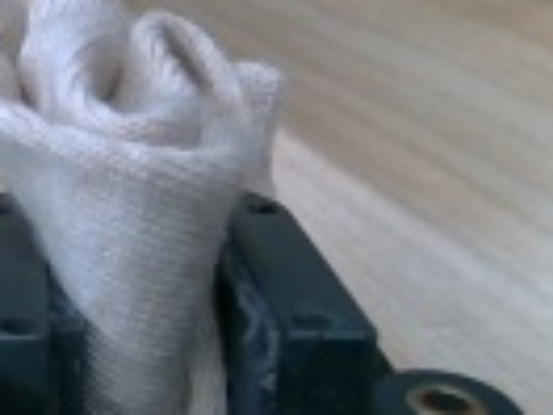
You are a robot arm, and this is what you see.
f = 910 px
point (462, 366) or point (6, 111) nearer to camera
point (6, 111)
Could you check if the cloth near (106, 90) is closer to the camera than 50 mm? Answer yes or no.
no
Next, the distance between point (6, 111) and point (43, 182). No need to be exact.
7 mm
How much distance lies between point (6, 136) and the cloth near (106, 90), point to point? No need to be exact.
12 mm
